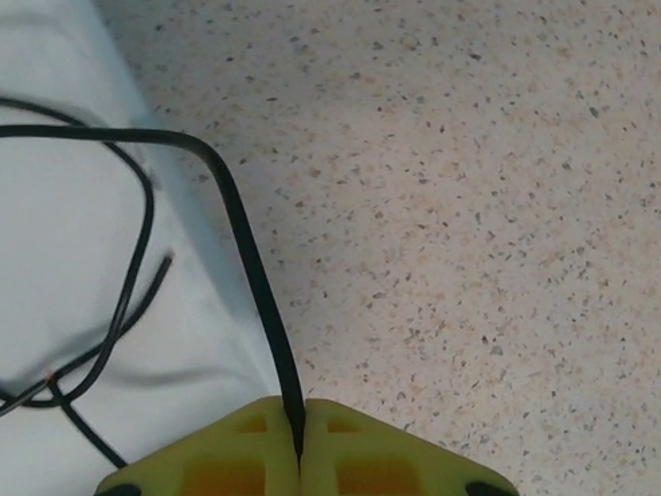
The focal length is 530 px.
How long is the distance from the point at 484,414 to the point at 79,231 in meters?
0.167

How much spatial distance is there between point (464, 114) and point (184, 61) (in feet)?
0.356

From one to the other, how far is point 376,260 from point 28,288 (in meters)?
0.122

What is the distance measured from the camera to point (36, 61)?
0.533 ft

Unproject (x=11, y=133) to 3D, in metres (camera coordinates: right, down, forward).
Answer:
(-0.105, -0.037, 0.163)

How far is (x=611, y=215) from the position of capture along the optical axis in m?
0.228

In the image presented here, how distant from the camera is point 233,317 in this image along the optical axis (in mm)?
186

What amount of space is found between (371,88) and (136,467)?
0.541 feet

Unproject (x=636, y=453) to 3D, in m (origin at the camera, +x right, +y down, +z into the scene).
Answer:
(0.129, 0.087, 0.233)

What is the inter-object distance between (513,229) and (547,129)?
43 millimetres

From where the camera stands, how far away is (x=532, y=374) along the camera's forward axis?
22.0 cm

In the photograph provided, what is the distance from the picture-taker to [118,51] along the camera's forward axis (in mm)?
176

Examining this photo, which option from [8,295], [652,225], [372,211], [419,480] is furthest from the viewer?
[652,225]

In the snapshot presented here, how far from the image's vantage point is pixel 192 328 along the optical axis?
0.177 meters

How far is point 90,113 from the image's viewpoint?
0.167 metres

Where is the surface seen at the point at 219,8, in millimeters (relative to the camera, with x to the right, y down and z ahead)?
(-40, -86, 184)

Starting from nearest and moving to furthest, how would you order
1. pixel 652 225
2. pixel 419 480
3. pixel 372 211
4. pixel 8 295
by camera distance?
1. pixel 419 480
2. pixel 8 295
3. pixel 372 211
4. pixel 652 225

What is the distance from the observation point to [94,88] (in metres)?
0.169

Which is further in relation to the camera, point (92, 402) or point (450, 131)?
point (450, 131)

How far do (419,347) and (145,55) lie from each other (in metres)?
0.148

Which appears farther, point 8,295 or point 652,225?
point 652,225

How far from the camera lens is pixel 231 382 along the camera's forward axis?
180 millimetres
